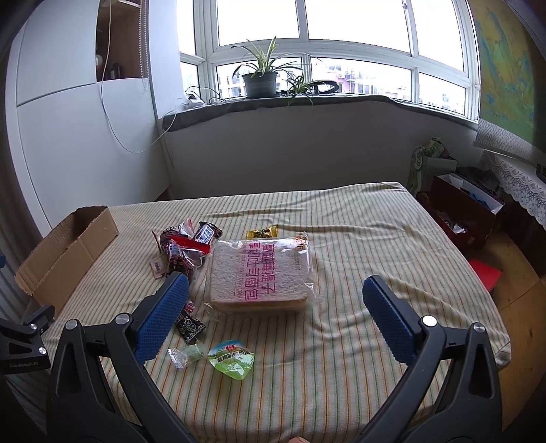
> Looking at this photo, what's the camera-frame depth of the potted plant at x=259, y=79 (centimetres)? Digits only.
70.9
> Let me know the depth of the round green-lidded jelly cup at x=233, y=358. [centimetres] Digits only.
14.5
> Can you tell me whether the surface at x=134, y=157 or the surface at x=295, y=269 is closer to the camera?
surface at x=295, y=269
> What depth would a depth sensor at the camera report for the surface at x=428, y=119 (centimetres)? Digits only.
64.9
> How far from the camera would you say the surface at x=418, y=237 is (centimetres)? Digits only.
27.2
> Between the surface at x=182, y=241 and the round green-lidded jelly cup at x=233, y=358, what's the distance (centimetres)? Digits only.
15.4
